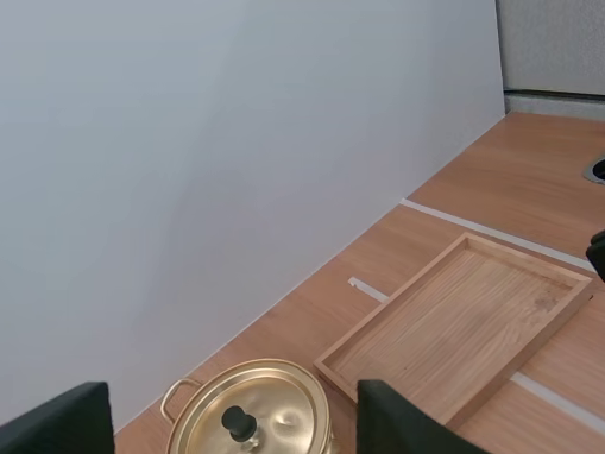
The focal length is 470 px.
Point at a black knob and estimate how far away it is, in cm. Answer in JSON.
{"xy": [241, 424], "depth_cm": 42.5}
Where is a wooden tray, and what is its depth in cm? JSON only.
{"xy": [471, 317], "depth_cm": 51.6}
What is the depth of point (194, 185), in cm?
53.4
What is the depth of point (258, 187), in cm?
58.1
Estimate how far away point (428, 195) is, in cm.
71.4
